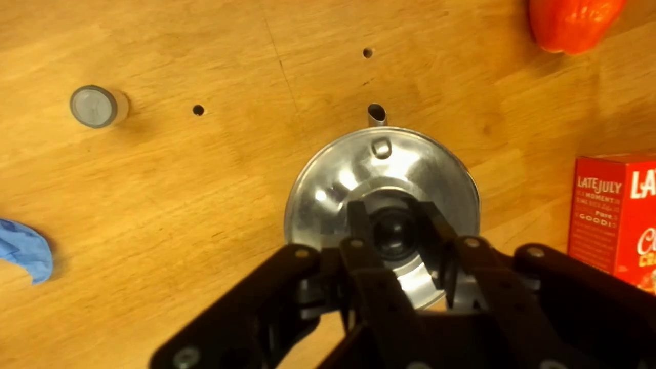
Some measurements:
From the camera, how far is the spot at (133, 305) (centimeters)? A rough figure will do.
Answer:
About 34 cm
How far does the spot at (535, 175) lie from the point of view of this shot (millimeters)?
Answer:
About 424 mm
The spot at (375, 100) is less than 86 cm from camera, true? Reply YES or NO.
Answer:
YES
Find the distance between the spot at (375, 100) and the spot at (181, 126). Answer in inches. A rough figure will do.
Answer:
About 7 in
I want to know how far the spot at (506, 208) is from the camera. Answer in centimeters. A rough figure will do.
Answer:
About 42 cm
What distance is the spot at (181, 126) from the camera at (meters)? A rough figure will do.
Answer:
About 0.32 m
